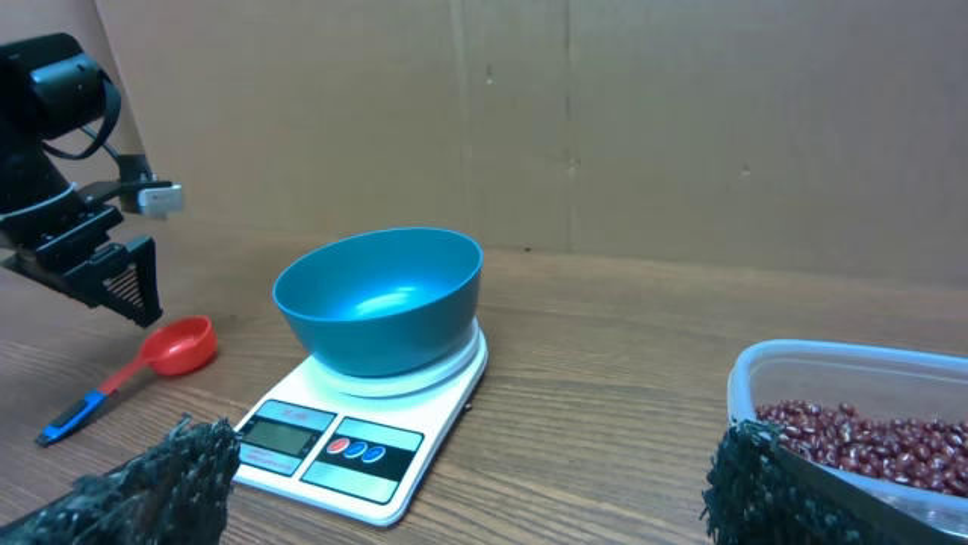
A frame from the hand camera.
> find the forward offset of the bowl at (374, 295) from the fingertips along the approach axis
Use centimeters. Round it. Return JSON.
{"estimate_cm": 34}
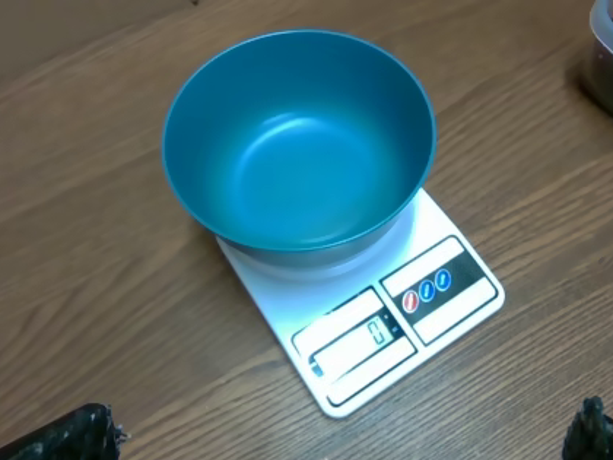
> find the forward offset of the white scale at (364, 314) from the fingertips along the approach axis
Use centimeters. Round it. Return JSON.
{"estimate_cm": 21}
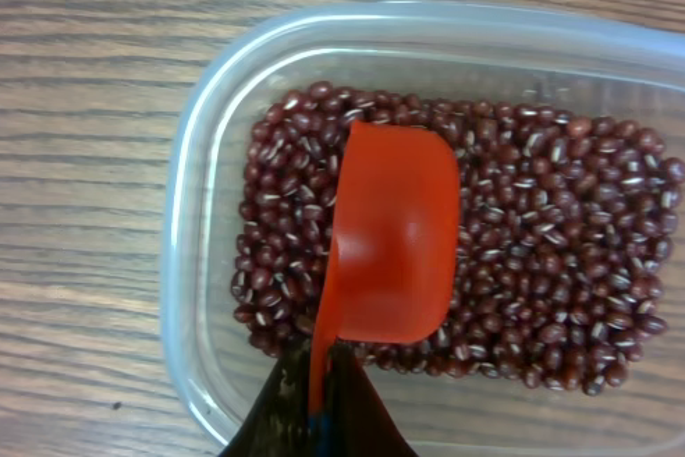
> find the forward offset of the orange scoop from the fingertips along the approach axis
Use centimeters. Round it. Return JSON.
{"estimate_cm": 2}
